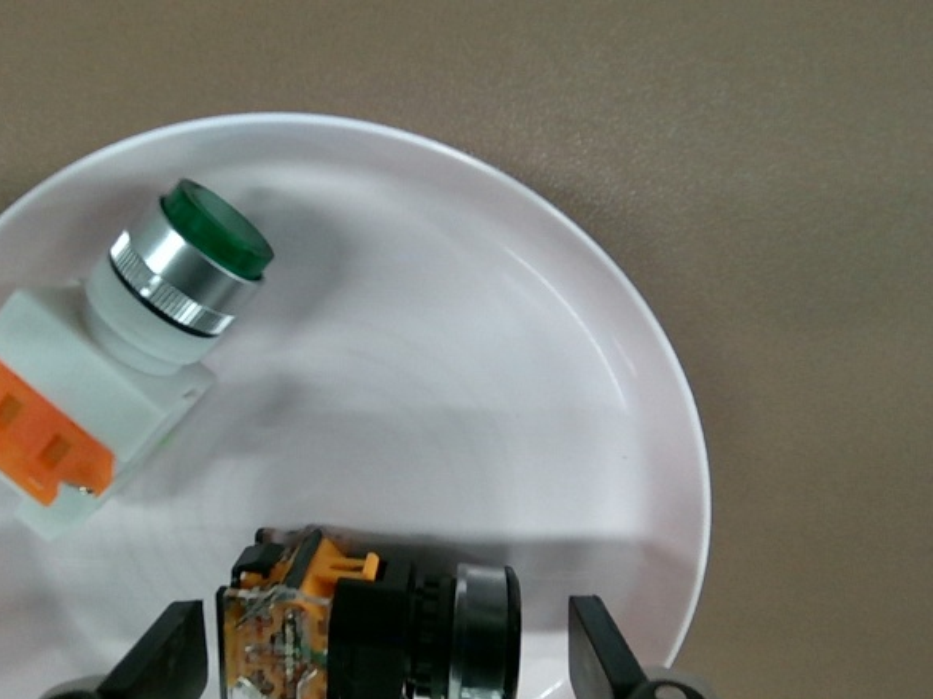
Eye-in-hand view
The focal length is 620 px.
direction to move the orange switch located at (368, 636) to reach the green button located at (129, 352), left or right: left
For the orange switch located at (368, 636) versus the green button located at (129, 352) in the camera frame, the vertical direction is down.
